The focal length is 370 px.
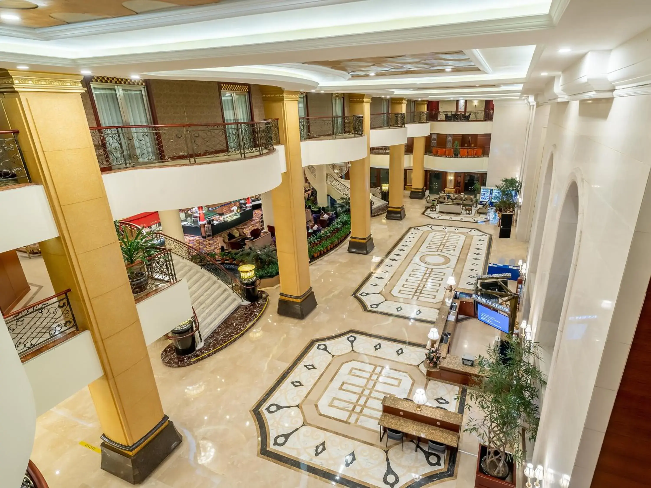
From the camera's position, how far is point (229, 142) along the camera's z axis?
381 inches

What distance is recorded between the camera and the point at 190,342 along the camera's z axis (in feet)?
27.3

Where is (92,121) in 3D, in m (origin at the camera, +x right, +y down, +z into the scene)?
(-4.55, -2.40, 7.20)

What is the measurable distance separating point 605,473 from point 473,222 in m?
15.5

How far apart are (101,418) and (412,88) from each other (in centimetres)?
1043

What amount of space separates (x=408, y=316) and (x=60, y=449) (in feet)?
24.8

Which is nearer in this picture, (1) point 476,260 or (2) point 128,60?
(2) point 128,60

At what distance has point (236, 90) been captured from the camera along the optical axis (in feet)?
33.1

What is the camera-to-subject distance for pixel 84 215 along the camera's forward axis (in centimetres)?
443

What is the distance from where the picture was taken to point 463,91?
12.0 metres

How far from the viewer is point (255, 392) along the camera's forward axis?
23.4ft

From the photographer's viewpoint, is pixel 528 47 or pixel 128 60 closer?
pixel 128 60

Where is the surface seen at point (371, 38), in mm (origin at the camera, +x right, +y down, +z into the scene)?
(345, -1531, 2744)

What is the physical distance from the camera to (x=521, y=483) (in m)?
5.12

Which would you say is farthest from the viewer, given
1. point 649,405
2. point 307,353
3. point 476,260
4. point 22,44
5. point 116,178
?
point 476,260

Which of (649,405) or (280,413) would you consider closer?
(649,405)

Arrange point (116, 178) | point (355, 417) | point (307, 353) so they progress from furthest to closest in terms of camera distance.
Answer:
point (307, 353)
point (355, 417)
point (116, 178)

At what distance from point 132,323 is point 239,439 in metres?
2.71

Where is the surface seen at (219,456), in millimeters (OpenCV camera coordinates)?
(-1688, 3366, 5848)

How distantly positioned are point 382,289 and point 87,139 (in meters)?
8.39

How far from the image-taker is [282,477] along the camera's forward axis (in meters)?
5.49

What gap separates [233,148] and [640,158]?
8260mm

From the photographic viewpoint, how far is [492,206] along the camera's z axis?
728 inches
